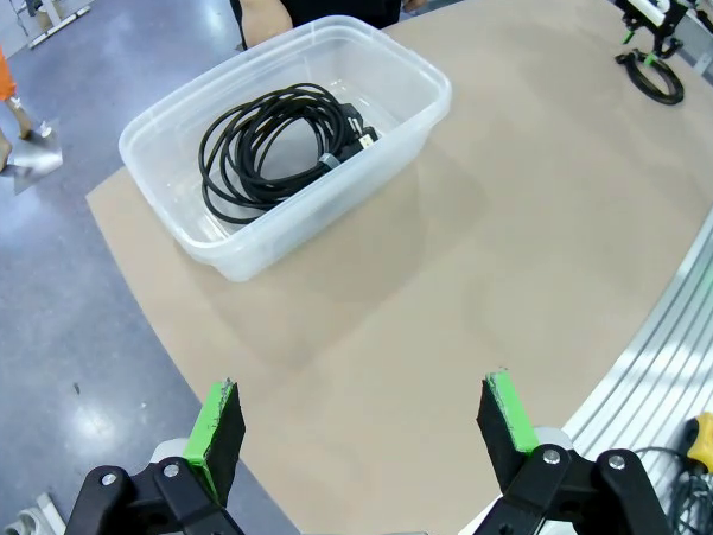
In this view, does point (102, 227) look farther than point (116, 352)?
No

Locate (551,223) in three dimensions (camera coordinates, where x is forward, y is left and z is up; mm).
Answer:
(506, -246, 57)

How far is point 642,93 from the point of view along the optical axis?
25.52 inches

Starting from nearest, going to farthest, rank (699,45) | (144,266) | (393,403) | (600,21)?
(393,403) < (144,266) < (600,21) < (699,45)

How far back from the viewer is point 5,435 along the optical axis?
1114mm

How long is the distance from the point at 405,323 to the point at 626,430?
419mm

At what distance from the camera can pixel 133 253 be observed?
1.530ft

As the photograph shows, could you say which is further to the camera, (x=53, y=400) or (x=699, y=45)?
(x=699, y=45)

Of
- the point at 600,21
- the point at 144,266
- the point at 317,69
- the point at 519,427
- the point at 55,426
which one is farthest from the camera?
the point at 55,426

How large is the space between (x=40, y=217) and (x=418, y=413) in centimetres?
182.6

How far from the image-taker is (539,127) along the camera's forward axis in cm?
57.6

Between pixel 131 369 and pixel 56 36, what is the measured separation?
241.4cm

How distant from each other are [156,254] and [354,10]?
23.58 inches

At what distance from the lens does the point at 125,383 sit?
123.7 centimetres

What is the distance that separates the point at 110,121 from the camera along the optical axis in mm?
1719

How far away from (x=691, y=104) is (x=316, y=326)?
873 mm

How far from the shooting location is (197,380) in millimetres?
410

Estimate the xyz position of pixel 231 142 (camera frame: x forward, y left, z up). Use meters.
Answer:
(0.501, 0.153, 0.154)

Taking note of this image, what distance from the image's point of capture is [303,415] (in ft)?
1.314

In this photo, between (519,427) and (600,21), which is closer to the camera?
(519,427)

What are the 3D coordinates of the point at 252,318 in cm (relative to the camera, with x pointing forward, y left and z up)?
(44.0, 10.9, -5.3)

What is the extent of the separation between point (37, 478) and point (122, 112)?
1617mm

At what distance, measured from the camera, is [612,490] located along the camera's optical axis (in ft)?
0.251
